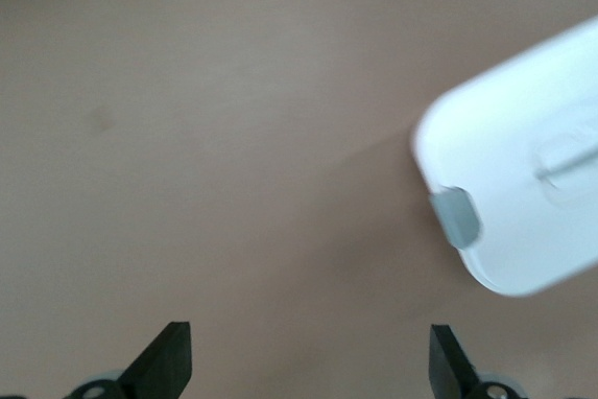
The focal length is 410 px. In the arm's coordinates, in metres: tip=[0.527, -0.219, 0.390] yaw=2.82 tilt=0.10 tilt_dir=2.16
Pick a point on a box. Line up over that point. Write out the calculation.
Box: pixel (564, 165)
Where the gripper would land: (307, 186)
Gap right in the image ≈ 0.273 m
Gap up in the image ≈ 0.034 m
Image right, in the arm's axes = (cos(yaw), sin(yaw)) = (cos(2.82), sin(2.82)) = (-0.949, 0.316)
Image up, in the arm's axes = (-sin(yaw), cos(yaw)) = (-0.316, -0.949)
Move = gap right · image right + gap up · image up = 0.273 · (-0.949, 0.316) + 0.034 · (-0.316, -0.949) = (-0.270, 0.054) m
Target = tip + move = (0.527, -0.219) + (-0.270, 0.054) = (0.257, -0.165) m
Length of the move = √((-0.270)² + 0.054²) = 0.275 m
Lined up before moving (within 0.02 m)? 0.275 ≥ 0.02, so no
